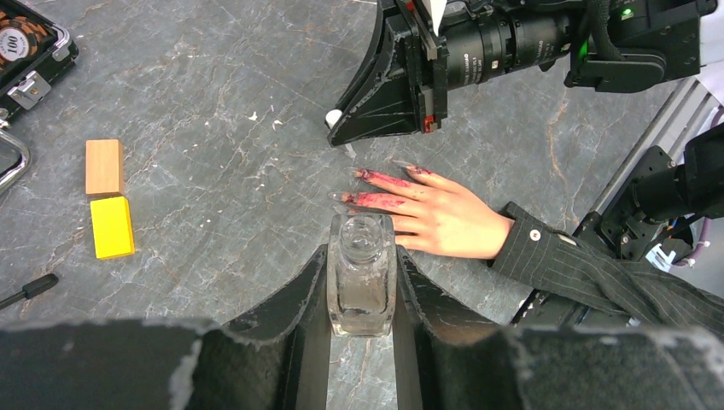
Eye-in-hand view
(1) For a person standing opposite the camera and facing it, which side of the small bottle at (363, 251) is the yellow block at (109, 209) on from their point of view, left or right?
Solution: Right
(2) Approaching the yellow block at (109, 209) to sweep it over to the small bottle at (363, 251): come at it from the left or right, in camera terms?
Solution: Left
